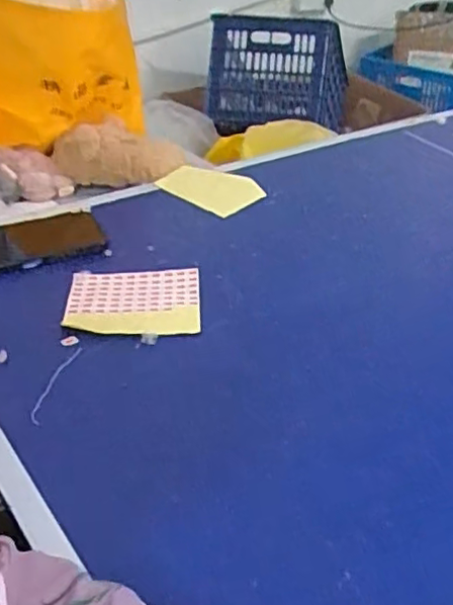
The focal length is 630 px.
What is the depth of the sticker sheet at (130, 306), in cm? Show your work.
Endpoints: (64, 305), (200, 301)
True size ~ 12.7 cm
Size in pixels = sqrt((200 - 64)**2 + (305 - 301)**2) = 136 px
Distance from the camera = focal length * true size / size in pixels = 630 * 12.7 / 136 = 58.8 cm
